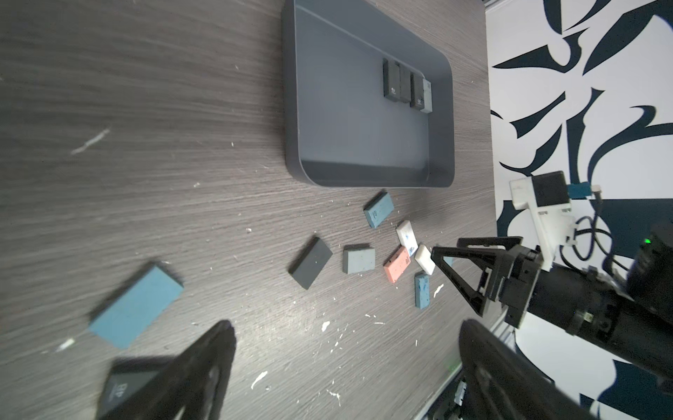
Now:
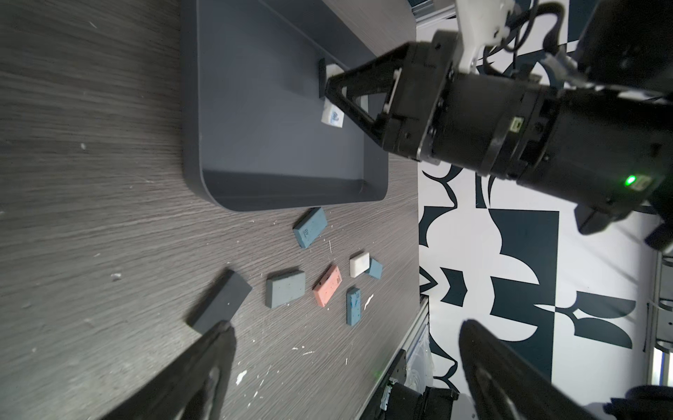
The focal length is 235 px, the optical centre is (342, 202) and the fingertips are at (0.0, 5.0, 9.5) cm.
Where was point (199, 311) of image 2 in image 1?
[296, 265]
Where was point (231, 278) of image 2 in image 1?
[316, 244]
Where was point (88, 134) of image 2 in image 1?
[235, 137]
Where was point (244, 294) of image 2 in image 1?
[326, 257]
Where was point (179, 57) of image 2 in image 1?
[283, 80]
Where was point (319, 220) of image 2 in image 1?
[387, 204]
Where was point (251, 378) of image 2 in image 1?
[332, 329]
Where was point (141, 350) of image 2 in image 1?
[262, 284]
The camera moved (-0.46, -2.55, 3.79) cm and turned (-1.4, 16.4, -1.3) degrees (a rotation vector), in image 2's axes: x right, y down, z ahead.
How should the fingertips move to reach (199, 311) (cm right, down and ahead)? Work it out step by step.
Match in image 1: (296, 265)
Lens distortion: small
Without the rotation = (296, 265) rotated by (1.4, -16.4, 1.3) degrees = (219, 263)
Shift in y = 263 - 311 = -48 px
Pixels from centre = 263 - 202 = 61 px
Depth = (focal length * move down - pixels from centre * move ahead) / shift = (235 * (-2.55) - 61 * 3.79) / (-48) = (-599.25 - 231.19) / (-48) = -830.44 / (-48) = 17.3 cm
Right of the camera: about -10.5 cm
Down from the camera: about 7.6 cm
Offset = (right, down, depth) - fingertips = (-10.5, 7.6, 17.3) - (0.0, 5.0, 9.5) = (-10.5, 2.6, 7.8) cm
Between the fingers? no
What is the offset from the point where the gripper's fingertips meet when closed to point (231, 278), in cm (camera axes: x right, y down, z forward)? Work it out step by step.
Match in image 1: (316, 244)
Lens distortion: small
Without the rotation = (316, 244) rotated by (1.4, -16.4, 1.3) degrees = (243, 240)
Shift in y = 240 - 278 = -38 px
Pixels from centre = 240 - 202 = 38 px
Depth = (focal length * move down - pixels from centre * move ahead) / shift = (235 * (-2.55) - 38 * 3.79) / (-38) = (-599.25 - 144.02) / (-38) = -743.27 / (-38) = 19.6 cm
Right of the camera: about -9.3 cm
Down from the camera: about 6.0 cm
Offset = (right, down, depth) - fingertips = (-9.3, 6.0, 19.6) - (0.0, 5.0, 9.5) = (-9.3, 1.0, 10.1) cm
Between the fingers? no
